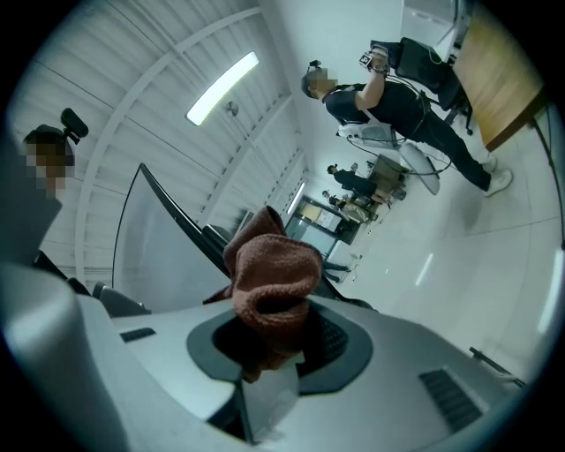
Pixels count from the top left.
[request] Which is at a greater distance from the camera, the spot at (328, 211) or the spot at (392, 186)?
[reply] spot at (328, 211)
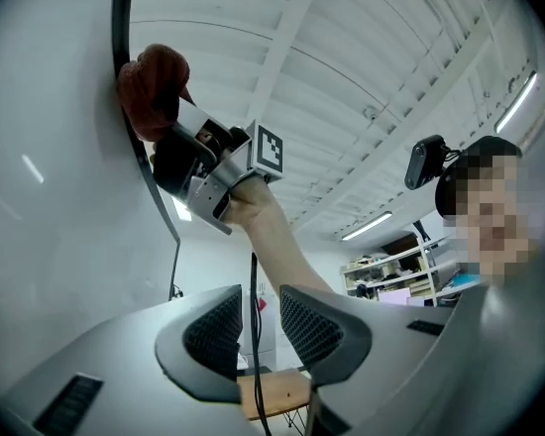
[request] Which is at a greater distance from the camera, the spot at (139, 244) or the spot at (381, 207)?
[reply] spot at (381, 207)
